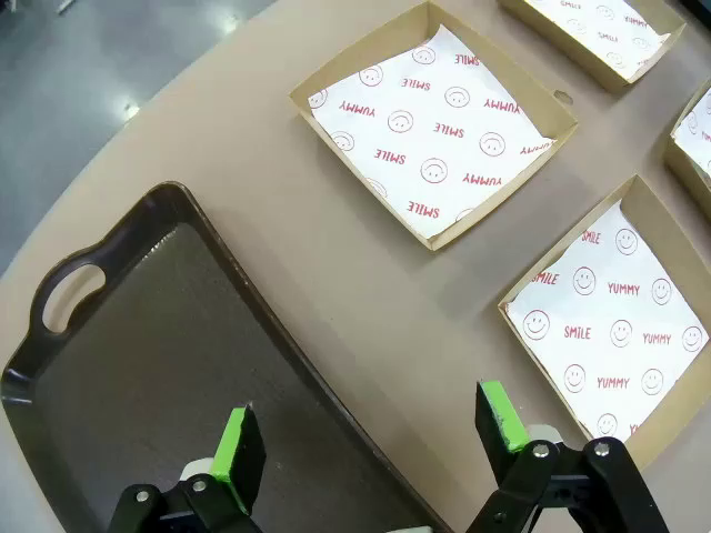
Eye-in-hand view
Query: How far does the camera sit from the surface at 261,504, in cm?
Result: 23.2
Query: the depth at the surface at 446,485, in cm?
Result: 22.4
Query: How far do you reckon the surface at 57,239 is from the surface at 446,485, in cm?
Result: 37.7
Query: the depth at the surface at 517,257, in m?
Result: 0.240
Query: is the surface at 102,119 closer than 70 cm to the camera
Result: No
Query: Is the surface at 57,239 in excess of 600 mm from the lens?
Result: No
